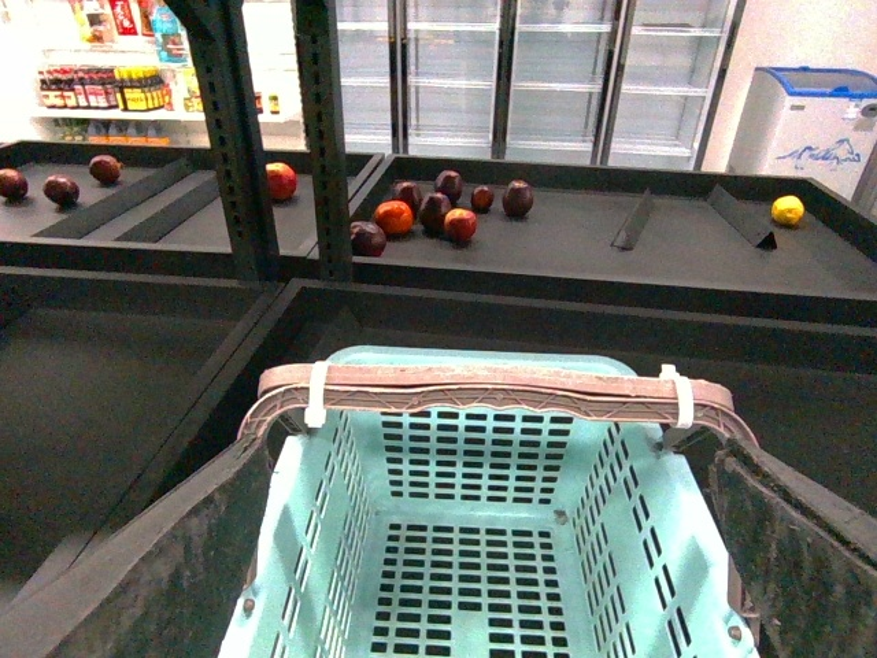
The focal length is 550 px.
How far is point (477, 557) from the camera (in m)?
0.55
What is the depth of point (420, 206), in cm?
137.6
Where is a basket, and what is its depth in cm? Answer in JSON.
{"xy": [413, 372], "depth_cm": 29.9}
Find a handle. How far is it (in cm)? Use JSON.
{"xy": [493, 388], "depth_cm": 29.2}
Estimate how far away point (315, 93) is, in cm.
76.5
